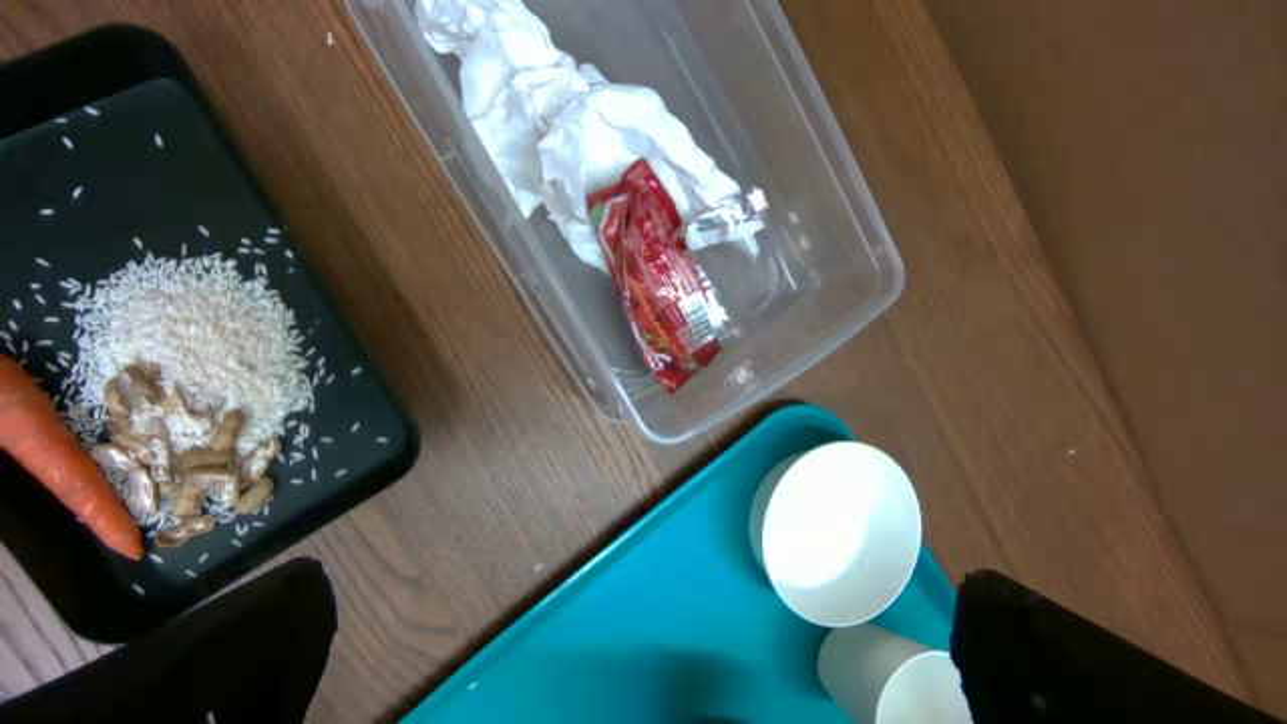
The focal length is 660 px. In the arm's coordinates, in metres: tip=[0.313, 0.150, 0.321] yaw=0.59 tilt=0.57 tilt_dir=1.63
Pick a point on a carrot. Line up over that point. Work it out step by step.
Carrot: at (37, 439)
Going straight down, the gripper lands at: (477, 429)
Gap right in the image ≈ -0.217 m
Gap up in the image ≈ -0.003 m
Image right, in the arm's axes = (cos(yaw), sin(yaw)) = (cos(0.59), sin(0.59)) = (0.831, 0.556)
Image up, in the arm's axes = (-sin(yaw), cos(yaw)) = (-0.556, 0.831)
Move = gap right × image right + gap up × image up = -0.217 × (0.831, 0.556) + (-0.003) × (-0.556, 0.831) = (-0.179, -0.123) m
New position = tip + move = (0.313, 0.150) + (-0.179, -0.123) = (0.134, 0.027) m
Length of the move = √((-0.179)² + (-0.123)²) = 0.217 m
Already lined up (within 0.02 m)? 0.217 ≥ 0.02, so no
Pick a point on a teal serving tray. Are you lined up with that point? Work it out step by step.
Teal serving tray: at (664, 642)
Going straight down, the gripper lands at: (477, 429)
Gap right in the image ≈ 0.125 m
Gap up in the image ≈ -0.144 m
Image right, in the arm's axes = (cos(yaw), sin(yaw)) = (cos(0.59), sin(0.59)) = (0.831, 0.556)
Image up, in the arm's axes = (-sin(yaw), cos(yaw)) = (-0.556, 0.831)
Move = gap right × image right + gap up × image up = 0.125 × (0.831, 0.556) + (-0.144) × (-0.556, 0.831) = (0.184, -0.050) m
New position = tip + move = (0.313, 0.150) + (0.184, -0.050) = (0.497, 0.100) m
Length of the move = √(0.184² + (-0.050)²) = 0.191 m
Lined up (within 0.02 m)? 0.191 ≥ 0.02, so no
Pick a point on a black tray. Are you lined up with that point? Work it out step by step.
Black tray: at (167, 188)
Going straight down, the gripper lands at: (477, 429)
Gap right in the image ≈ -0.171 m
Gap up in the image ≈ 0.135 m
Image right, in the arm's axes = (cos(yaw), sin(yaw)) = (cos(0.59), sin(0.59)) = (0.831, 0.556)
Image up, in the arm's axes = (-sin(yaw), cos(yaw)) = (-0.556, 0.831)
Move = gap right × image right + gap up × image up = -0.171 × (0.831, 0.556) + 0.135 × (-0.556, 0.831) = (-0.217, 0.017) m
New position = tip + move = (0.313, 0.150) + (-0.217, 0.017) = (0.096, 0.167) m
Length of the move = √((-0.217)² + 0.017²) = 0.218 m
Lined up (within 0.02 m)? 0.218 ≥ 0.02, so no
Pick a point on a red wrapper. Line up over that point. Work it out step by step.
Red wrapper: at (676, 314)
Going straight down, the gripper lands at: (477, 429)
Gap right in the image ≈ 0.117 m
Gap up in the image ≈ 0.074 m
Image right, in the arm's axes = (cos(yaw), sin(yaw)) = (cos(0.59), sin(0.59)) = (0.831, 0.556)
Image up, in the arm's axes = (-sin(yaw), cos(yaw)) = (-0.556, 0.831)
Move = gap right × image right + gap up × image up = 0.117 × (0.831, 0.556) + 0.074 × (-0.556, 0.831) = (0.056, 0.127) m
New position = tip + move = (0.313, 0.150) + (0.056, 0.127) = (0.369, 0.277) m
Length of the move = √(0.056² + 0.127²) = 0.139 m
Already lined up (within 0.02 m)? 0.139 ≥ 0.02, so no
